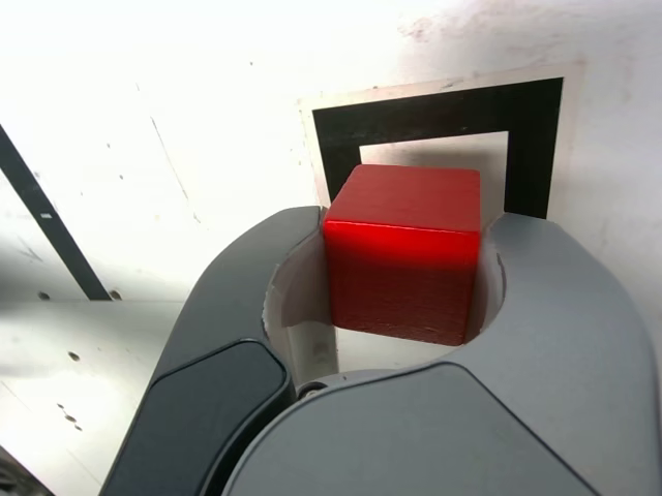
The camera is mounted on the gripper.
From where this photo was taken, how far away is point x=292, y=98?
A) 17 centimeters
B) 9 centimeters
A)
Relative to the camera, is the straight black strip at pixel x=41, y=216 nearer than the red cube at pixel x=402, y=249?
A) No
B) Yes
A)
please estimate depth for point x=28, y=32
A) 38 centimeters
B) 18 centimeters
B)
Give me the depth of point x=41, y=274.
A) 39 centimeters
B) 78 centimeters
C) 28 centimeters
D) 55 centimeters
C)
